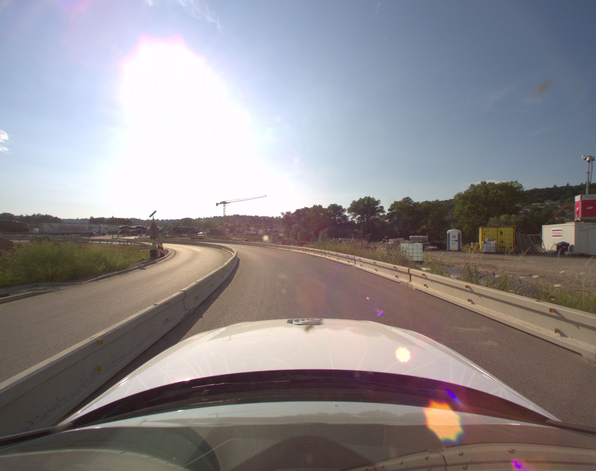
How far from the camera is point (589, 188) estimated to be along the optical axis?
18851 mm

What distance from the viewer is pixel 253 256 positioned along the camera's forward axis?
690 inches

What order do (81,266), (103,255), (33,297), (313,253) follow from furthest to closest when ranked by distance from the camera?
(313,253) → (103,255) → (81,266) → (33,297)

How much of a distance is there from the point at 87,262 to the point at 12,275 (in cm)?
205

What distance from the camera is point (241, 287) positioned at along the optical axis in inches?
264

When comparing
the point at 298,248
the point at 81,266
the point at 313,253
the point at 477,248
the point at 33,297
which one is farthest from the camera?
the point at 477,248

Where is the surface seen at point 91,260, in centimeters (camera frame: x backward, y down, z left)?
(-1012, 116, 955)

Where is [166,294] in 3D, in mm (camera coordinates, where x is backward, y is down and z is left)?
(-6201, 1654, 3782)

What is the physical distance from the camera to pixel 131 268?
11.5m

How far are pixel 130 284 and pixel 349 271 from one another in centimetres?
810

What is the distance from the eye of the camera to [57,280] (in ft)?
30.0

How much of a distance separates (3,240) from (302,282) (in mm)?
18023

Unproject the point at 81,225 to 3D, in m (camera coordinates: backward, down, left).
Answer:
(-74.61, -2.73, 73.69)

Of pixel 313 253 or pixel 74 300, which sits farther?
pixel 313 253

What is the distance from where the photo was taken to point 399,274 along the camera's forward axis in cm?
686

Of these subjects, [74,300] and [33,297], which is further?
[33,297]

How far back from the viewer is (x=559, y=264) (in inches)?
507

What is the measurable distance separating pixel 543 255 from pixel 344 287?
2306cm

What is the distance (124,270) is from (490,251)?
28313 mm

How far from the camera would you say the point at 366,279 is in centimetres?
749

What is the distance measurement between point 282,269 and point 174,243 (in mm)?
39622

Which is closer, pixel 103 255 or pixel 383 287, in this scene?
pixel 383 287

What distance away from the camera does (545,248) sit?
2384cm
